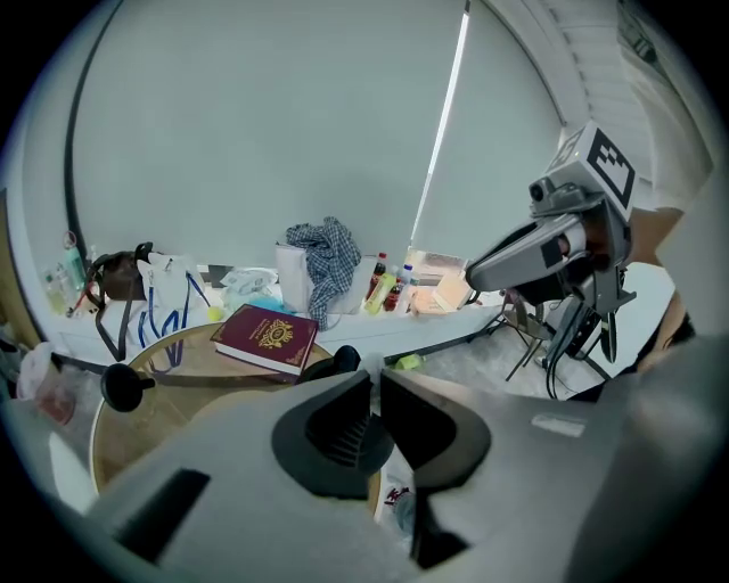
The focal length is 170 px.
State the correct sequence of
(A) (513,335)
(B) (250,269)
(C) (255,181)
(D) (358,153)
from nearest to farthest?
(C) (255,181) → (D) (358,153) → (B) (250,269) → (A) (513,335)

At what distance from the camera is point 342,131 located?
0.469 metres

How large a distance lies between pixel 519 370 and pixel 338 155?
6.508 feet

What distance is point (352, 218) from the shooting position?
25.30 inches

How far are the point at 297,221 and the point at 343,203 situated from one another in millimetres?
182

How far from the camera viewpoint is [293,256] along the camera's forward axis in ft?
1.768

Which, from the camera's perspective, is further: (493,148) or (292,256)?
(493,148)

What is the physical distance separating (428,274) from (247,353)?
1.205 metres

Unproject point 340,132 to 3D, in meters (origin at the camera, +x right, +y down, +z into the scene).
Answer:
(-0.099, -0.546, 0.469)

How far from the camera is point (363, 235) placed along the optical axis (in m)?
0.694

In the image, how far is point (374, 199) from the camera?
0.635 metres

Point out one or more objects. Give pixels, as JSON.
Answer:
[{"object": "teapot", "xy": [330, 362]}, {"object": "tea bag", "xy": [398, 507]}]

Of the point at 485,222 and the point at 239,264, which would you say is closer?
the point at 239,264

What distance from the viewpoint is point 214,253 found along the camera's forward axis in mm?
513

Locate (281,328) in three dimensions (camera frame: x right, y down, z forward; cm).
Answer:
(-21.9, 9.8, 40.1)

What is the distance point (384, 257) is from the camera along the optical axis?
2.364 ft

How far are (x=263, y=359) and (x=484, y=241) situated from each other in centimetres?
137.1

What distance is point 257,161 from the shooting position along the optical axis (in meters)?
0.427
